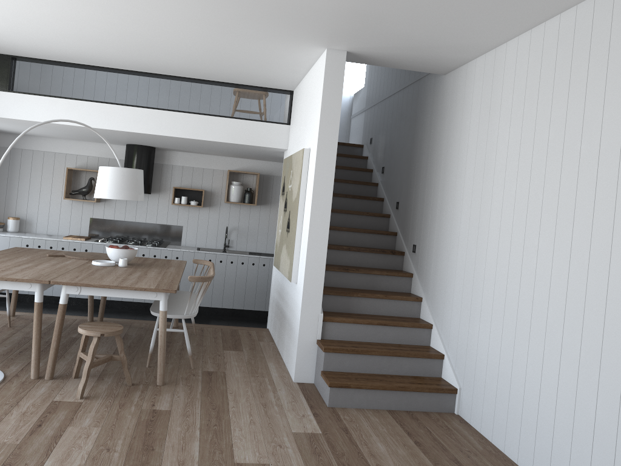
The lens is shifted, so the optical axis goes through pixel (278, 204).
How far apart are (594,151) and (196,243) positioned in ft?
19.6

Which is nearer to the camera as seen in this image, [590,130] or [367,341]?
[590,130]

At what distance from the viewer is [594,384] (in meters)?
2.79

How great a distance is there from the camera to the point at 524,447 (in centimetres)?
330

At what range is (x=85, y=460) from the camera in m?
2.89

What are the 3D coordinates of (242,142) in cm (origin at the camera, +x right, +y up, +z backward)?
(-43, 72, -623)

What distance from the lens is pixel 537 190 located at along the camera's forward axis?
3433 millimetres

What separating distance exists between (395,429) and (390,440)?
204 mm

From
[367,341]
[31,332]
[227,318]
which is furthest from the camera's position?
[227,318]

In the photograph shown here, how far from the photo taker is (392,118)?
639 centimetres

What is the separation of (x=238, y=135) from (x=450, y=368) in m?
3.41

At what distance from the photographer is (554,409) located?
3068 millimetres

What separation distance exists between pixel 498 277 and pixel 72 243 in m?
5.57

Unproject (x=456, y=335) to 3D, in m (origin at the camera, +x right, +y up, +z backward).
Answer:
(1.43, -1.05, -4.30)

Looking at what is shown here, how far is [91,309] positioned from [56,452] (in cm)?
311

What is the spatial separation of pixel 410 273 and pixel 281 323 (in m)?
1.41

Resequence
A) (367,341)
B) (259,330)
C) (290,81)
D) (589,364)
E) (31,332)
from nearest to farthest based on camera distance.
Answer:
(589,364) → (367,341) → (31,332) → (290,81) → (259,330)

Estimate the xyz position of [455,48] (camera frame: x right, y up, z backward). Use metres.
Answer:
(1.38, 1.23, -4.23)

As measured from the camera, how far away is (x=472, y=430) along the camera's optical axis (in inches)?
152

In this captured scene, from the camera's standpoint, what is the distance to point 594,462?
2735mm

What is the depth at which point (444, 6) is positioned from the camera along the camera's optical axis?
3.45 metres

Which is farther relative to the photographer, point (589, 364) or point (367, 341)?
point (367, 341)
